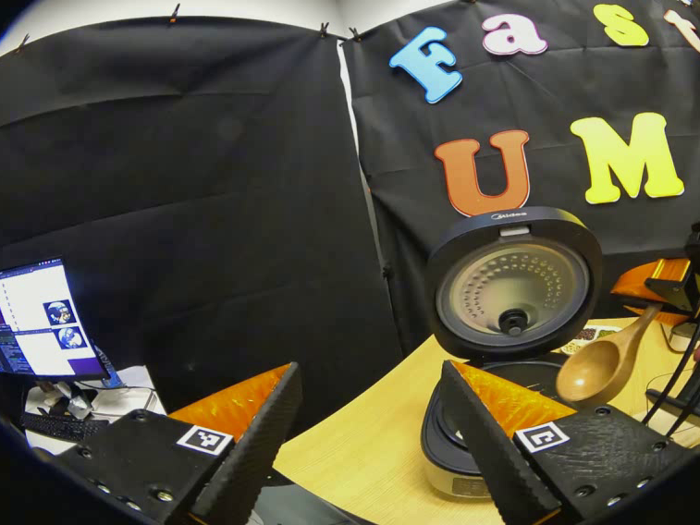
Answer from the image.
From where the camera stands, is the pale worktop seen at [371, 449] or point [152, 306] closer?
the pale worktop seen at [371, 449]
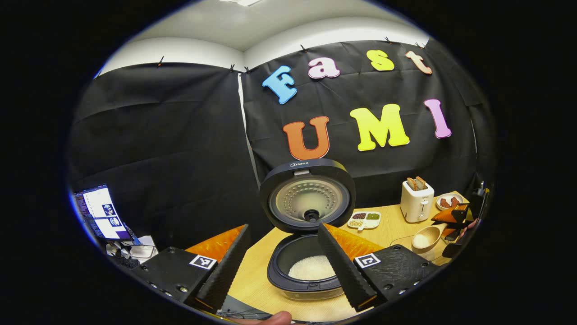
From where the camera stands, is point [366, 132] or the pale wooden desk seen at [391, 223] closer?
the pale wooden desk seen at [391, 223]
